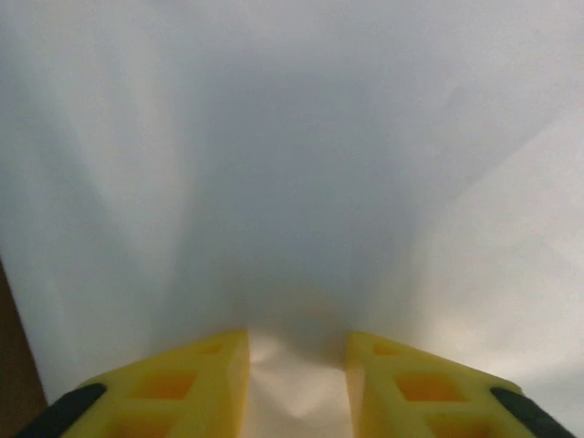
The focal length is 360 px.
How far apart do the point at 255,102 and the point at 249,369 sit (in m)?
0.063

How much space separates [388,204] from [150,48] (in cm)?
6.5

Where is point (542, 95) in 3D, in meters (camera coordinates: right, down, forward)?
(0.060, -0.029, 0.084)

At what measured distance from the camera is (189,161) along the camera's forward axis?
3.21 inches

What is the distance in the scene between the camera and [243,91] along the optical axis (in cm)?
8.1

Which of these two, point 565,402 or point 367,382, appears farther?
point 565,402

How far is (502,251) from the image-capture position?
0.087m

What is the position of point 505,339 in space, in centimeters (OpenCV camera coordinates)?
(5.4, 3.1, 8.9)

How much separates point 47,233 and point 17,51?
0.133 ft

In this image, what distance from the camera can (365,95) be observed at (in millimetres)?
82

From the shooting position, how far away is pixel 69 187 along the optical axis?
80 millimetres

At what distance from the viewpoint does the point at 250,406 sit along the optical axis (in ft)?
0.285

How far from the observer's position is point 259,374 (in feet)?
0.284

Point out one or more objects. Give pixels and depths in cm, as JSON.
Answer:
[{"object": "white napkin", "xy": [292, 183], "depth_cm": 8.3}]

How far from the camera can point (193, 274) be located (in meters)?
0.084

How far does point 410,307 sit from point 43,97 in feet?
0.322
